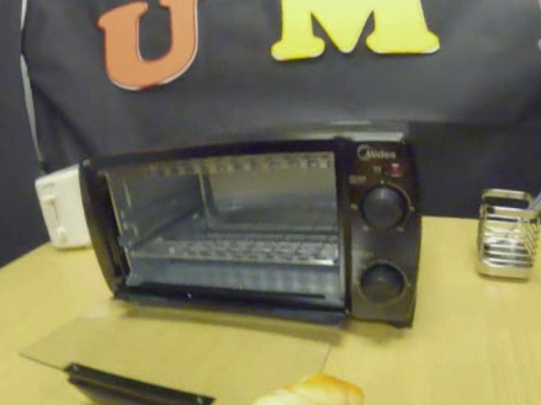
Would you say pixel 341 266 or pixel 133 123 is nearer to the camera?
pixel 341 266

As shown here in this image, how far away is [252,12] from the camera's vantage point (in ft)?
2.645

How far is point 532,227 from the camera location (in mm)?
432

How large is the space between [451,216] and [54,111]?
101.7 cm

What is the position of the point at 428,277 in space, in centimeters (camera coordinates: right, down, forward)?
(20.6, 10.5, 47.8)

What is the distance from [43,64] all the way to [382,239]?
1005 mm

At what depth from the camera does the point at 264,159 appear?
13.63 inches

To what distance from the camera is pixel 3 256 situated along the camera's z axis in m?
0.934

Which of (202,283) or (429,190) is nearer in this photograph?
(202,283)

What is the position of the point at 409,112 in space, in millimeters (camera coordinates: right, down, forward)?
(282, -224, 776)

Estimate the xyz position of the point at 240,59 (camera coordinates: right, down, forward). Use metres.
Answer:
(-0.067, -0.368, 0.836)

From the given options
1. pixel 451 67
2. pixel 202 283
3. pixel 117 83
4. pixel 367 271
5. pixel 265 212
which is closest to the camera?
pixel 367 271

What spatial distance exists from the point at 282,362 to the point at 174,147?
10.02 inches

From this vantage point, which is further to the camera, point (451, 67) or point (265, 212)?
point (451, 67)

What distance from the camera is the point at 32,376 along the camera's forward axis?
1.077 ft

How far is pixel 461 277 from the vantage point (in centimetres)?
46.8

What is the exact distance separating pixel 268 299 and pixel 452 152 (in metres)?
0.586

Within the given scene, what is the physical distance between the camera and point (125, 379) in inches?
10.06

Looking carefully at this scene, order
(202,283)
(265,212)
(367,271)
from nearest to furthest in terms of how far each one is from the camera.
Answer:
1. (367,271)
2. (202,283)
3. (265,212)

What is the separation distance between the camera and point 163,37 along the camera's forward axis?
33.68 inches

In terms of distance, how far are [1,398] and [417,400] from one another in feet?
1.325

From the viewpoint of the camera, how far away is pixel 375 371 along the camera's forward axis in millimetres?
308

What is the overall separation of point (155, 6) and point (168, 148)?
0.705 m
